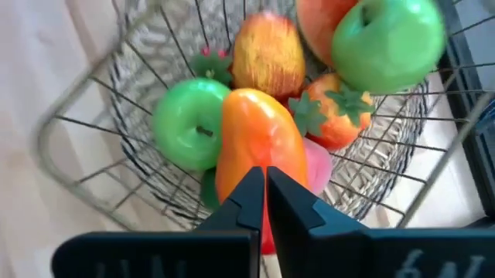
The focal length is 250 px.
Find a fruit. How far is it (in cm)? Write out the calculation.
Pixel: (268, 68)
Endpoints: (234, 45), (304, 64)
Span in the image = √((304 − 234)² + (64 − 45)²) = 73 px
True span ≈ 6.1 cm
Depth = focal length × true span ÷ span in the image = 250 × 6.1 ÷ 73 = 20.9 cm
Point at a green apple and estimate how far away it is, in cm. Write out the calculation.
Pixel: (186, 124)
Endpoints: (180, 166), (195, 79)
Span in the image = √((195 − 180)² + (166 − 79)²) = 88 px
True span ≈ 7.1 cm
Depth = focal length × true span ÷ span in the image = 250 × 7.1 ÷ 88 = 20.2 cm
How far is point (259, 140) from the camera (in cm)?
15.4
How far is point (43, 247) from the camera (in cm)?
24.1
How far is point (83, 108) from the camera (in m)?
0.25
